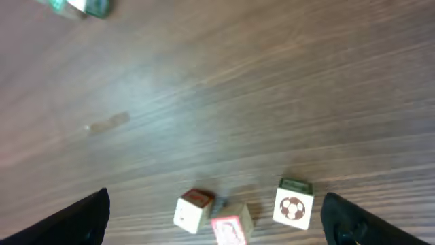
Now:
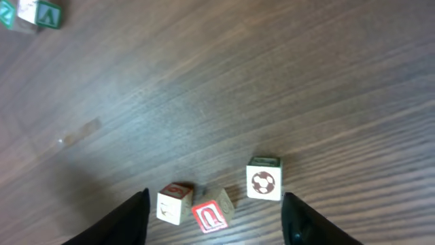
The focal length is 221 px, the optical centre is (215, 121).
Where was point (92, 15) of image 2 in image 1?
[139, 9]
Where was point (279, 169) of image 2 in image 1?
[311, 197]
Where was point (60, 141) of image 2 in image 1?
[87, 128]
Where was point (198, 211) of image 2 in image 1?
[217, 223]
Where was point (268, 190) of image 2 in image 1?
[296, 217]
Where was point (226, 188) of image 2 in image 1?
[248, 205]
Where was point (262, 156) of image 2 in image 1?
[292, 179]
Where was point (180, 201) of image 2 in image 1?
[200, 210]
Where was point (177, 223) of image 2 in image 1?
[194, 232]
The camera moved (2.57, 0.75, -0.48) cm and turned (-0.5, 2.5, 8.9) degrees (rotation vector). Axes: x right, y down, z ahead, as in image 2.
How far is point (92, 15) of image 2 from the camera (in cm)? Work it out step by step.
In image 1: (139, 9)
Lens distortion: small
Corrected for the turn = (139, 9) rotated by (0.5, -2.5, -8.9) degrees = (111, 19)
Shift in x = 111 − 92 = 19 px
Pixels from centre = 111 − 215 = -104 px
Depth = (focal length × move right − pixels from centre × move ahead) / shift = (221 × 2.57 − (-104) × (-0.48)) / 19 = (567.97 − 49.92) / 19 = 518.05 / 19 = 27.3 cm
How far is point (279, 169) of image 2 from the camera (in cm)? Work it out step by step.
In image 1: (311, 197)
Lens distortion: small
Corrected for the turn = (311, 197) rotated by (0.5, -2.5, -8.9) degrees = (310, 179)
Shift in x = 310 − 279 = 31 px
Pixels from centre = 310 − 215 = 95 px
Depth = (focal length × move right − pixels from centre × move ahead) / shift = (221 × 2.57 − 95 × (-0.48)) / 31 = (567.97 − (-45.6)) / 31 = 613.57 / 31 = 19.8 cm
